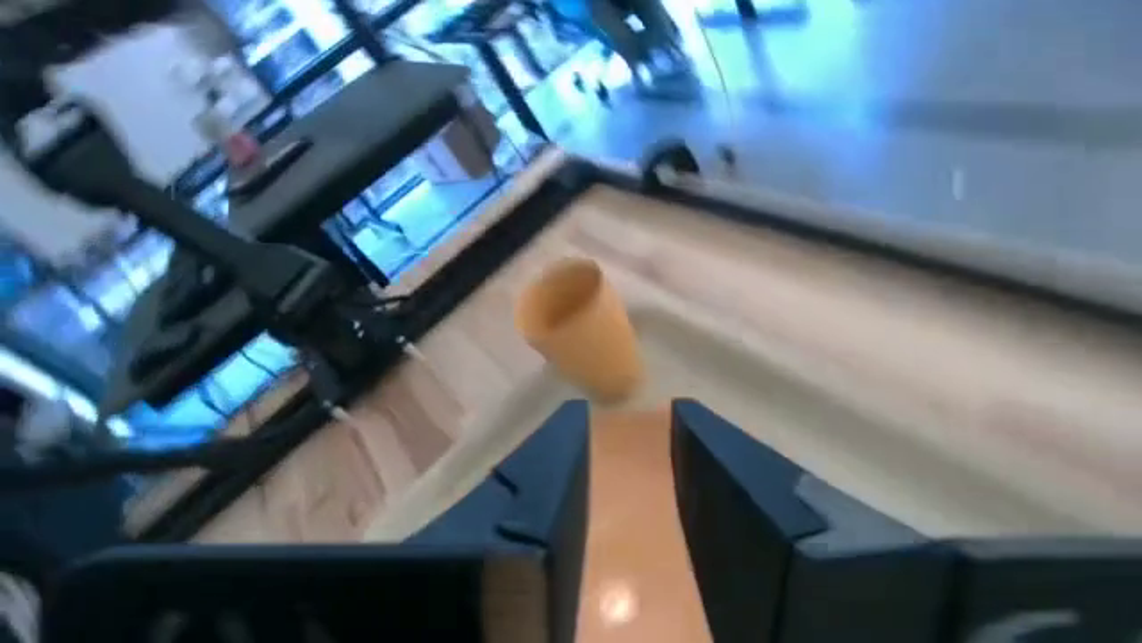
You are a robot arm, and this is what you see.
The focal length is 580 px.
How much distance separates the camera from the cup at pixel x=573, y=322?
16 in.
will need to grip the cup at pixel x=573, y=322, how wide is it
3 in.
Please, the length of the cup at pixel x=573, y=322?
5 in.
